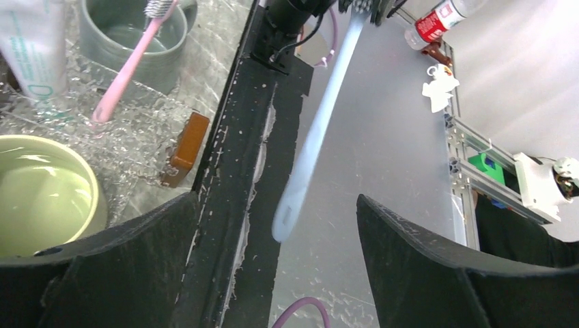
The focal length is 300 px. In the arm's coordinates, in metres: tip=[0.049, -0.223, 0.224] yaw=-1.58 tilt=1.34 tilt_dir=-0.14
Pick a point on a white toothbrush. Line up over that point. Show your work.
White toothbrush: pixel (286, 216)
Where the gripper would land: (183, 250)
Gap right in the image ≈ 0.033 m
Gap up in the image ≈ 0.006 m
Image right, in the arm's axes = (cos(yaw), sin(yaw)) = (cos(-1.58), sin(-1.58)) = (-0.009, -1.000)
Image up, in the arm's axes = (-sin(yaw), cos(yaw)) = (1.000, -0.009)
Move = gap right · image right + gap up · image up = 0.033 · (-0.009, -1.000) + 0.006 · (1.000, -0.009) = (0.006, -0.033) m
Target = tip + move = (0.049, -0.223) + (0.006, -0.033) = (0.055, -0.256) m
Length of the move = √(0.006² + (-0.033)²) = 0.034 m
Lined up to begin with (within 0.02 m)? 0.034 ≥ 0.02, so no
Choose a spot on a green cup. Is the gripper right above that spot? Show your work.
Green cup: pixel (53, 201)
Where the gripper would land: (183, 250)
Gap right in the image ≈ -0.125 m
Gap up in the image ≈ 0.033 m
Image right, in the arm's axes = (cos(yaw), sin(yaw)) = (cos(-1.58), sin(-1.58)) = (-0.009, -1.000)
Image up, in the arm's axes = (-sin(yaw), cos(yaw)) = (1.000, -0.009)
Move = gap right · image right + gap up · image up = -0.125 · (-0.009, -1.000) + 0.033 · (1.000, -0.009) = (0.034, 0.125) m
Target = tip + move = (0.049, -0.223) + (0.034, 0.125) = (0.083, -0.098) m
Length of the move = √(0.034² + 0.125²) = 0.130 m
Lined up (within 0.02 m)? 0.130 ≥ 0.02, so no
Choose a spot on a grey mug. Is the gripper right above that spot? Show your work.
Grey mug: pixel (111, 20)
Where the gripper would land: (183, 250)
Gap right in the image ≈ -0.126 m
Gap up in the image ≈ 0.237 m
Image right, in the arm's axes = (cos(yaw), sin(yaw)) = (cos(-1.58), sin(-1.58)) = (-0.009, -1.000)
Image up, in the arm's axes = (-sin(yaw), cos(yaw)) = (1.000, -0.009)
Move = gap right · image right + gap up · image up = -0.126 · (-0.009, -1.000) + 0.237 · (1.000, -0.009) = (0.238, 0.124) m
Target = tip + move = (0.049, -0.223) + (0.238, 0.124) = (0.287, -0.099) m
Length of the move = √(0.238² + 0.124²) = 0.268 m
Lined up (within 0.02 m)? 0.268 ≥ 0.02, so no
